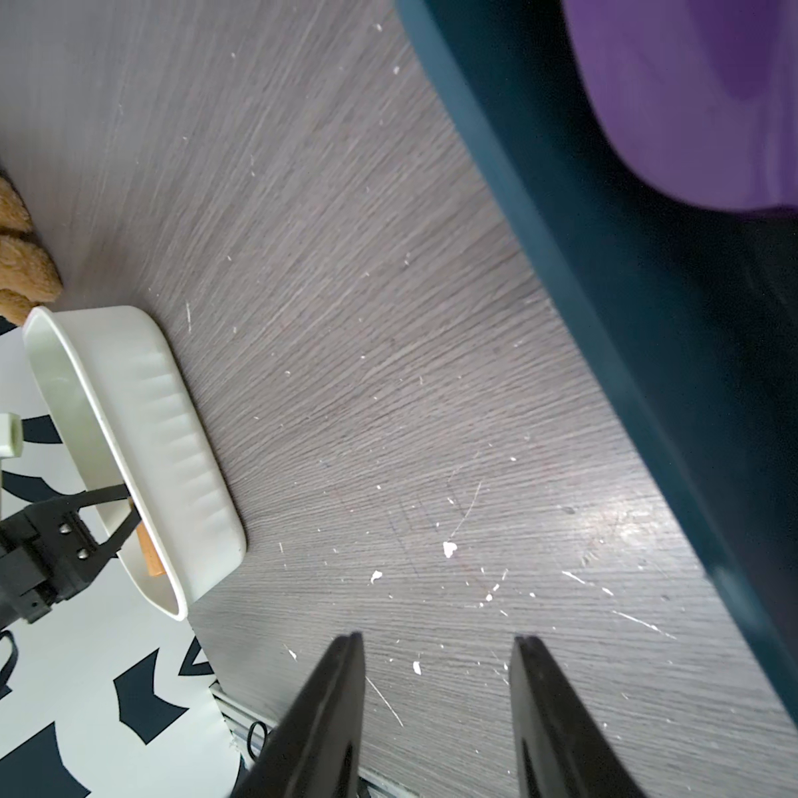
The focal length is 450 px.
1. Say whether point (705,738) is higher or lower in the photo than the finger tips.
Lower
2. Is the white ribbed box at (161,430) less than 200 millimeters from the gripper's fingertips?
No
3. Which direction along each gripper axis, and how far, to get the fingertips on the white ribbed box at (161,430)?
208 millimeters to the left, 74 millimeters down and 218 millimeters forward
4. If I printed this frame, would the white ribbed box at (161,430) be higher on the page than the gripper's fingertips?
Yes
